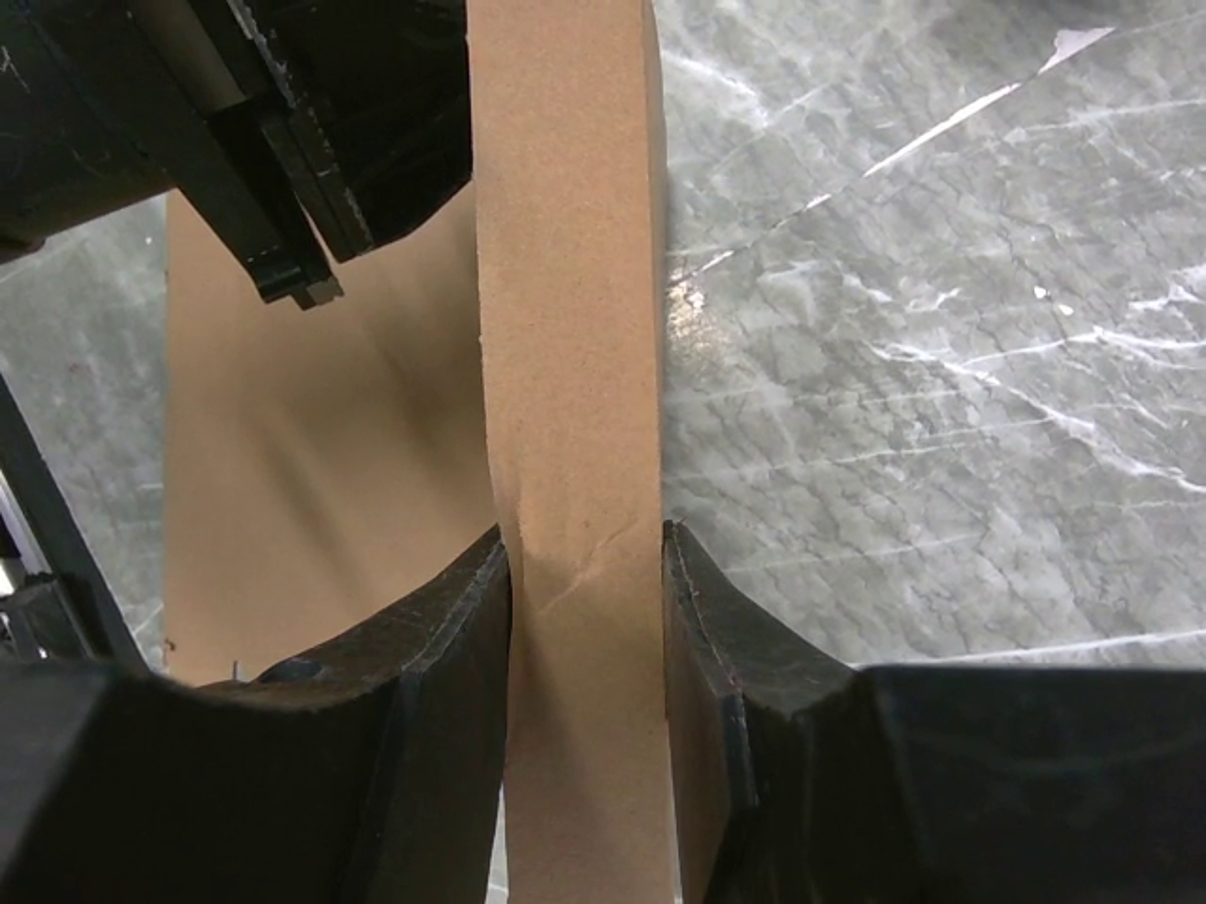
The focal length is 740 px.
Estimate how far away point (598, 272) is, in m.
0.12
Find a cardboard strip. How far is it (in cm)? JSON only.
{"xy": [568, 83], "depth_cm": 12.1}
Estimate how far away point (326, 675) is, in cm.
7.4
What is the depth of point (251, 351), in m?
0.29
